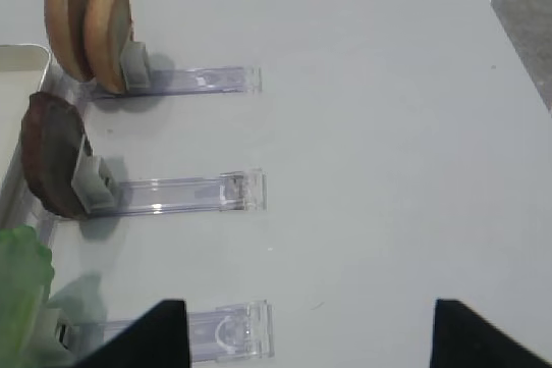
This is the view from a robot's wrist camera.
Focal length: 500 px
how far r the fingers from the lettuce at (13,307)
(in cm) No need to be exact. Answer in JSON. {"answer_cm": 23}
